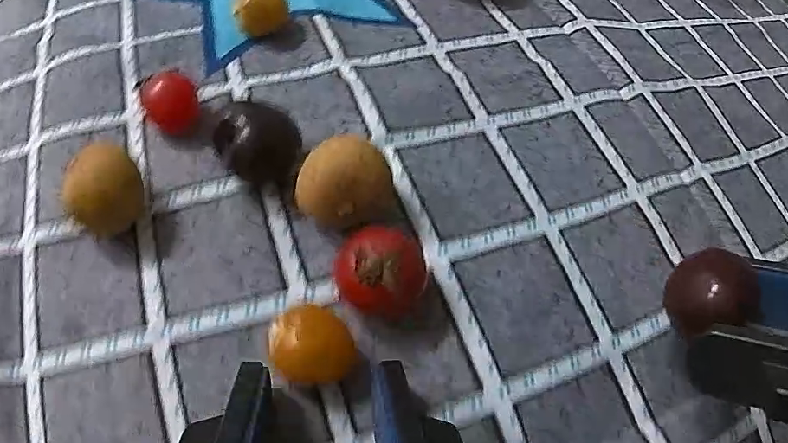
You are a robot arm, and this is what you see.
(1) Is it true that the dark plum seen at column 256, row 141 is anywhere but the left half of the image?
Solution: No
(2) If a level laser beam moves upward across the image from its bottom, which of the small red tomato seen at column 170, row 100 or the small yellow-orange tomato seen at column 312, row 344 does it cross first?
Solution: The small yellow-orange tomato
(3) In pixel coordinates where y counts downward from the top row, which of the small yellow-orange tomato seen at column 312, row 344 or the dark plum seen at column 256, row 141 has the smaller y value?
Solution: The dark plum
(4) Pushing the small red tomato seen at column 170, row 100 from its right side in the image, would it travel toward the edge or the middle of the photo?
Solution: The edge
